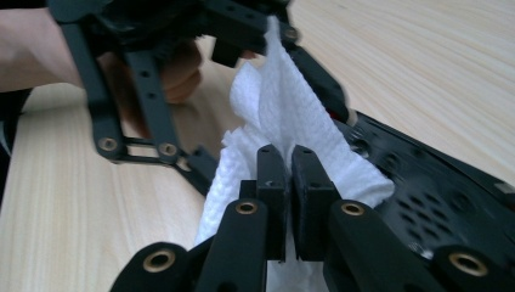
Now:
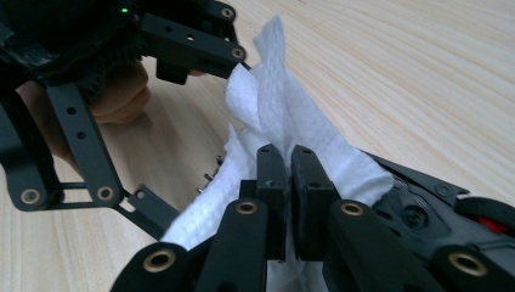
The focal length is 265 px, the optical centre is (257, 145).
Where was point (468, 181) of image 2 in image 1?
[505, 175]
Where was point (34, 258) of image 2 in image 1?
[94, 214]
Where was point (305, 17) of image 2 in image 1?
[345, 21]
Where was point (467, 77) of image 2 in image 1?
[508, 80]
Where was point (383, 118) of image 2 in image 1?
[420, 114]
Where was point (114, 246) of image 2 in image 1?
[164, 210]
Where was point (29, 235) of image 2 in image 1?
[90, 195]
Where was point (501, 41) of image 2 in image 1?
out of view
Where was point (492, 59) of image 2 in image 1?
out of view
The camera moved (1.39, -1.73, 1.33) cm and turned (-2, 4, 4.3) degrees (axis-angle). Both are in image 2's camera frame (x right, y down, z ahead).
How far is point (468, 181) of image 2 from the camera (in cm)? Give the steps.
Match in image 1: (505, 175)
Lens distortion: small
With the camera's turn undone = (505, 175) rotated by (2, -4, -4.3) degrees = (473, 147)
Parallax in y = 147 - 181 = -34 px
Pixels from centre = 147 - 145 = 2 px
Depth = (focal length × move down - pixels from centre × move ahead) / parallax = (265 × (-1.73) - 2 × 1.33) / (-34) = (-458.45 - 2.66) / (-34) = -461.11 / (-34) = 13.6 cm
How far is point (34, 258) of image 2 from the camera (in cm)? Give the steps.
Match in image 1: (94, 214)
Lens distortion: small
With the camera's turn undone = (94, 214) rotated by (2, -4, -4.3) degrees = (75, 220)
Parallax in x = 75 - 34 = 41 px
Pixels from centre = 75 - 257 = -182 px
Depth = (focal length × move right - pixels from centre × move ahead) / parallax = (265 × 1.39 - (-182) × 1.33) / 41 = (368.35 - (-242.06)) / 41 = 610.41 / 41 = 14.9 cm
